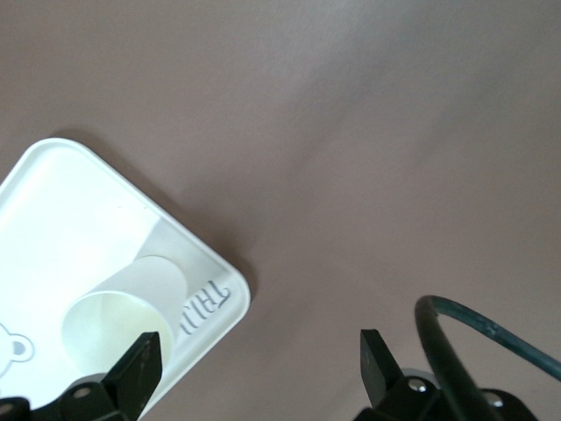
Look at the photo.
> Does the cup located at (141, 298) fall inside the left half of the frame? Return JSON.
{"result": "yes"}
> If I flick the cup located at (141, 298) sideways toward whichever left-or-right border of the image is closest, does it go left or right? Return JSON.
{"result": "left"}
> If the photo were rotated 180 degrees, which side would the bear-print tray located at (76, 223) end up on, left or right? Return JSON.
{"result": "right"}
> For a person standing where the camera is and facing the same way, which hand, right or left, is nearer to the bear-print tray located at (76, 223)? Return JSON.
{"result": "left"}
